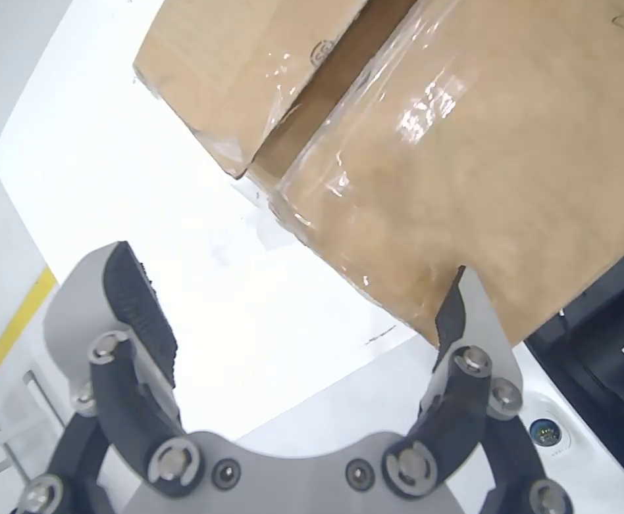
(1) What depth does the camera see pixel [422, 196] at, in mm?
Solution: 129 millimeters
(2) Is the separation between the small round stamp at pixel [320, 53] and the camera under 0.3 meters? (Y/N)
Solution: Y
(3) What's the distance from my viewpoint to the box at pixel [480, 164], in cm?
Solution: 12.3 centimeters
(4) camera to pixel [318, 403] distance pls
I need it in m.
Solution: 0.500 meters
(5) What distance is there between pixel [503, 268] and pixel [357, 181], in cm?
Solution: 6.9 centimeters
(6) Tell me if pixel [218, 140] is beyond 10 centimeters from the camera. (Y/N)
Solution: Y
